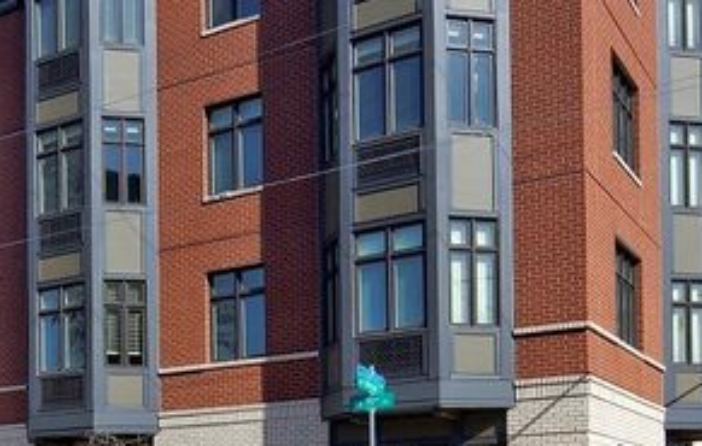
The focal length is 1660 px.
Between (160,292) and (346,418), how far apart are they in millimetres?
5733

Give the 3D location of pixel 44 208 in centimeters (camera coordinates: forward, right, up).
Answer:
(3246, -602, 28)

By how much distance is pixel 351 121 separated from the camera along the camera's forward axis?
88.2 feet

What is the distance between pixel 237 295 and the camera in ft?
98.5

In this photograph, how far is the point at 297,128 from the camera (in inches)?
1141

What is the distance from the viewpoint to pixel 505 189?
25964mm

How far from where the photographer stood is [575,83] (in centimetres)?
2563

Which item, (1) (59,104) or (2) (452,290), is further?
(1) (59,104)

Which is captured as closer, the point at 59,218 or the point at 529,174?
the point at 529,174

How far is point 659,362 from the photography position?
31.5m

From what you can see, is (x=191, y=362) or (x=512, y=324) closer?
(x=512, y=324)

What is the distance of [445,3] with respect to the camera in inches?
1017

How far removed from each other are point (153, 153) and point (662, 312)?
400 inches

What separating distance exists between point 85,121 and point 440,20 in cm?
866

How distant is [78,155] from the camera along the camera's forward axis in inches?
1252

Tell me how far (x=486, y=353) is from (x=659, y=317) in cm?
742

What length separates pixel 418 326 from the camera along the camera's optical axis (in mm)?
25636

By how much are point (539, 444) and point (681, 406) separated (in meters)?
8.03

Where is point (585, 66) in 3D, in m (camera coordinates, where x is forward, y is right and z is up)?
(25.72, 3.60, 2.42)

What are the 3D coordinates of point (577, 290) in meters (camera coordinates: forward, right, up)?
(25.27, 3.39, -1.00)

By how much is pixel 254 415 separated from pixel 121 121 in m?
6.40
